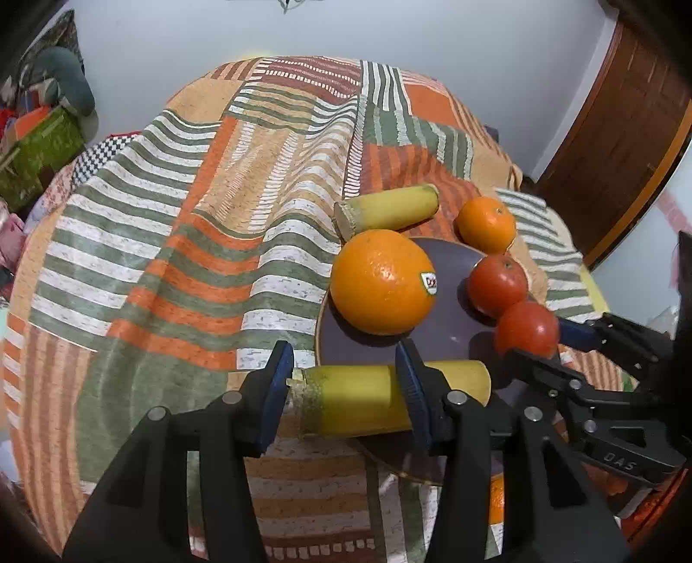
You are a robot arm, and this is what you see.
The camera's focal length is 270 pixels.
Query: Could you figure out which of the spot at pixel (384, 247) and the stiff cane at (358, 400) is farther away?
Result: the spot at pixel (384, 247)
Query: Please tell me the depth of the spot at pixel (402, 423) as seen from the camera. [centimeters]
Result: 11.0 centimetres
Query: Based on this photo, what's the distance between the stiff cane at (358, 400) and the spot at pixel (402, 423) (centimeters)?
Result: 2.6 centimetres
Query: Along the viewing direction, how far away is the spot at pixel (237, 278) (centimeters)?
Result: 18.4 centimetres
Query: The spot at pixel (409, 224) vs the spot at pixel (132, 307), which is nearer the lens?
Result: the spot at pixel (132, 307)
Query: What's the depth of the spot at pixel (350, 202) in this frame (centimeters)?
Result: 20.5 centimetres
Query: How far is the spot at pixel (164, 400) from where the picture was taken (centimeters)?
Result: 11.5 centimetres
